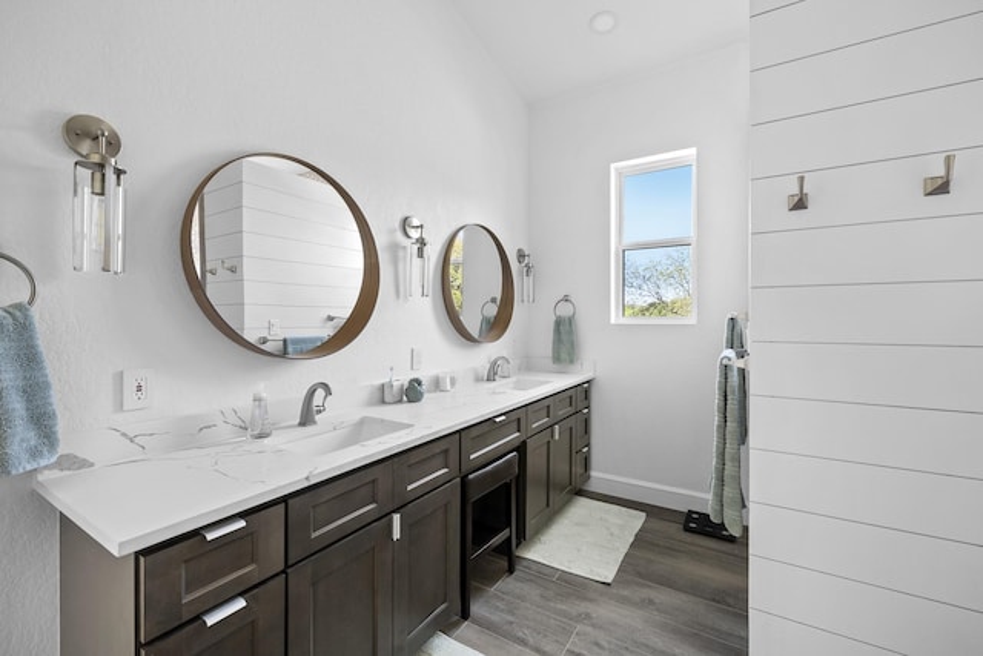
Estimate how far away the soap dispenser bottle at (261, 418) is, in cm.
155.2
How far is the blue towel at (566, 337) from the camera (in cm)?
324.0
